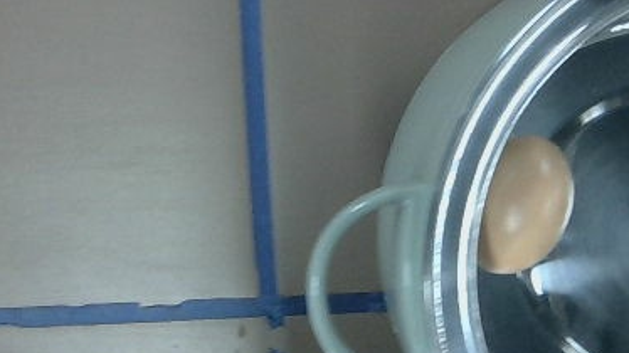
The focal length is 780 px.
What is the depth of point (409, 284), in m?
0.26
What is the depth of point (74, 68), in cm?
37.0
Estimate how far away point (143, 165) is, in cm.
37.3
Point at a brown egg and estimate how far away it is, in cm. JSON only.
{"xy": [528, 200], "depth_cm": 30.4}
